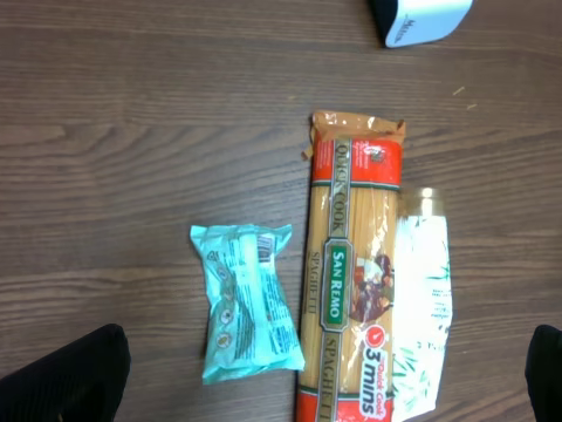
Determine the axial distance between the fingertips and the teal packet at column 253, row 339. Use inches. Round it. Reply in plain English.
Counting only the direction the gripper points, the teal packet at column 253, row 339 is ahead of the jaw tips by 6 in.

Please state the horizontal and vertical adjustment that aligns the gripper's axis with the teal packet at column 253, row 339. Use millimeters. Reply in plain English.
The alignment correction needed for the teal packet at column 253, row 339 in the gripper's own frame is 54 mm left and 155 mm down.

